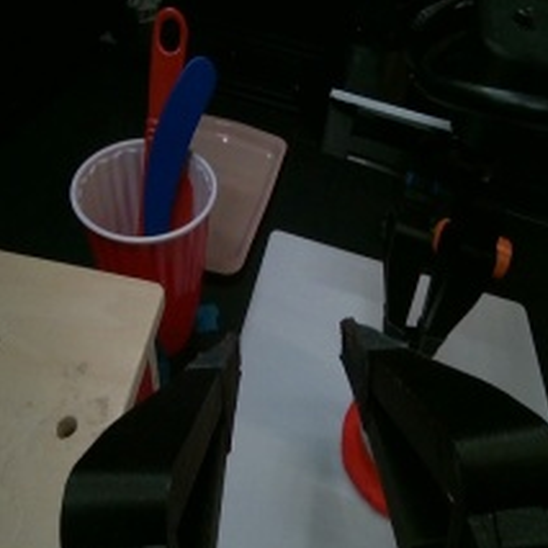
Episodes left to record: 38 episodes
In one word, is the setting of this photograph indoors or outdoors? Indoors
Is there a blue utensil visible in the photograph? Yes, a blue utensil is visible.
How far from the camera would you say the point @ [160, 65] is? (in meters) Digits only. 0.292
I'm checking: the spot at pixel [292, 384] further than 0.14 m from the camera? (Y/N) Y
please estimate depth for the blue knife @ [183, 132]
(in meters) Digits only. 0.293
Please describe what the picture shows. The picture shows black gripper fingers over a white board with a red object on it, beside a red cup holding utensils, a pale tray, and a light wooden surface with a hole in it, while a second black gripper appears on the right.
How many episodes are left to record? 38 episodes
